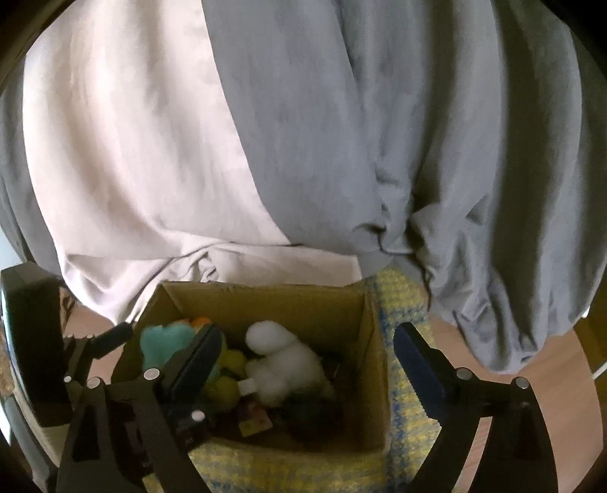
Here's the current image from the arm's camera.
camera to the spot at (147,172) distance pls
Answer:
10.1 inches
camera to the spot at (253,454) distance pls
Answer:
4.1 inches
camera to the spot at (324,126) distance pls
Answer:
8.4 inches
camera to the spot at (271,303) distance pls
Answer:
9.1 inches
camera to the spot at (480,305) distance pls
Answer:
12.0 inches
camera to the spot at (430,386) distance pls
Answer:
2.7 inches
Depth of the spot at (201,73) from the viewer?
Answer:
8.7 inches
